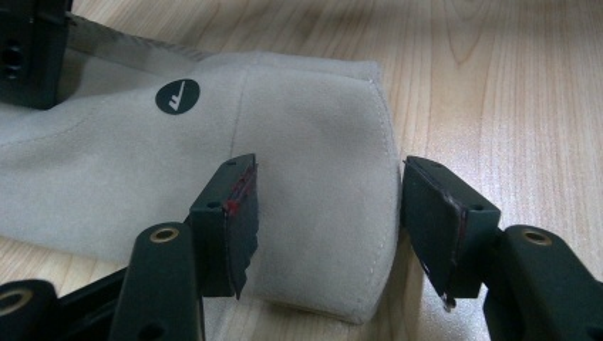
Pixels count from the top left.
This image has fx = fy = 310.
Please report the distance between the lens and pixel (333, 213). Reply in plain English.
It's roughly 95 mm from the lens.

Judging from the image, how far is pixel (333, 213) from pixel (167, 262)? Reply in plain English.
They're about 52 mm apart.

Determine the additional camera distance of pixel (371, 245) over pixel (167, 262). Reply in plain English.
Close to 33 mm.

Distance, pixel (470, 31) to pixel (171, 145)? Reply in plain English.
roughly 144 mm

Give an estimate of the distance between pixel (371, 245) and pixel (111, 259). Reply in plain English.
Approximately 82 mm.

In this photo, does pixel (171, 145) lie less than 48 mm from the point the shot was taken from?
no

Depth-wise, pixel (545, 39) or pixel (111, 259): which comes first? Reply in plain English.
That would be pixel (111, 259).

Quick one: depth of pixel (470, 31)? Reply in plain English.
Estimated at 146 mm.

